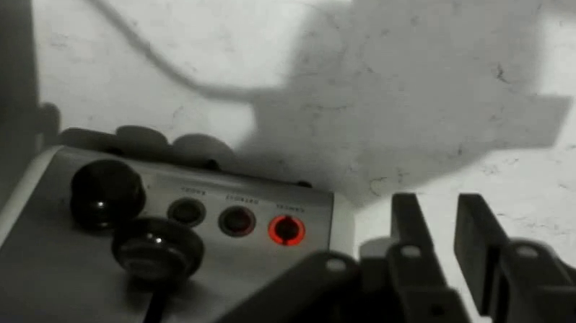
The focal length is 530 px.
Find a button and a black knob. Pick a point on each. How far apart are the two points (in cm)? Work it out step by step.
Button: at (237, 218), depth ≈ 23.4 cm
Black knob: at (108, 193), depth ≈ 21.5 cm
Offset in the image plane ≈ 5.0 cm
Depth offset = 23.4 - 21.5 = 1.9 cm
Straight-line distance = sqrt(offset in the image plane^2 + depth offset^2) = sqrt(5.0^2 + 1.9^2) = 5.3 cm
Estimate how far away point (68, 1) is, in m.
0.21
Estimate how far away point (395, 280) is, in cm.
11.3
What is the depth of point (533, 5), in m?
0.20
